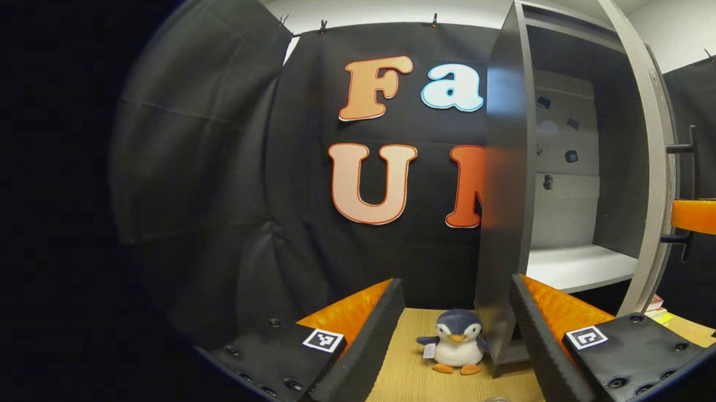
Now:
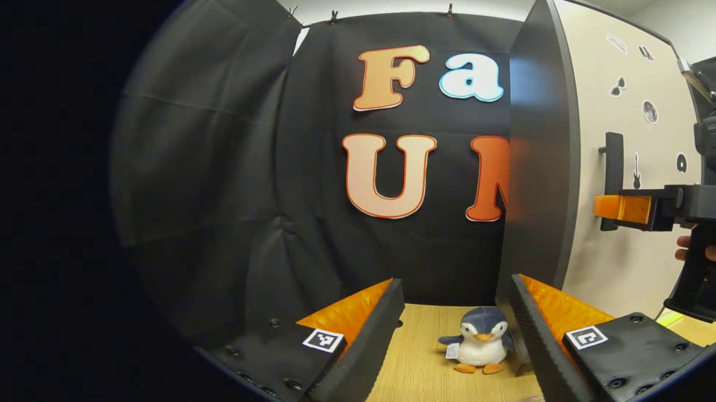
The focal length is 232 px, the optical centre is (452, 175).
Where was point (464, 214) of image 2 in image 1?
[444, 220]
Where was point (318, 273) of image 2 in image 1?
[306, 276]
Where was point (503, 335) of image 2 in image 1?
[477, 336]
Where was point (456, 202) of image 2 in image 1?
[436, 209]
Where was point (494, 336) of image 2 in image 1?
[467, 337]
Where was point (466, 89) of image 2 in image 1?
[447, 100]
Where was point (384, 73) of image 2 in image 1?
[369, 83]
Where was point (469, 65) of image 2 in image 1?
[451, 75]
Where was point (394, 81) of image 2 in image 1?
[378, 91]
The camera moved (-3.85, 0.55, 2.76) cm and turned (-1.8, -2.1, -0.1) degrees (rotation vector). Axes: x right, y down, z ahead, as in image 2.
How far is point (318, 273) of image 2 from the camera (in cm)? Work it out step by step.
Match in image 1: (306, 276)
Lens distortion: too large to triangulate
Depth by eye ≈ 69.0 cm
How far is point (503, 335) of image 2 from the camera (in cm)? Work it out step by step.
Match in image 1: (477, 336)
Lens distortion: too large to triangulate
Depth by eye ≈ 37.4 cm
